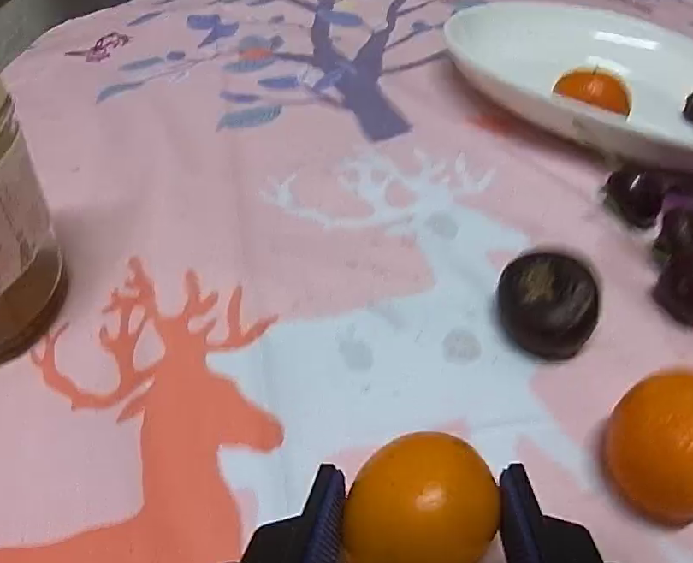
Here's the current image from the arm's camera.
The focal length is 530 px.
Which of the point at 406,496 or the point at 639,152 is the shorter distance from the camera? point at 406,496
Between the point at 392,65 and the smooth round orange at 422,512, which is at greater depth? point at 392,65
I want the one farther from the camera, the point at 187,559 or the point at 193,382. point at 193,382
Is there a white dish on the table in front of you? Yes, there is
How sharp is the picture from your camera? The picture is a little soft and blurry, but the main objects are still easy to make out.
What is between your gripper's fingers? A round orange fruit
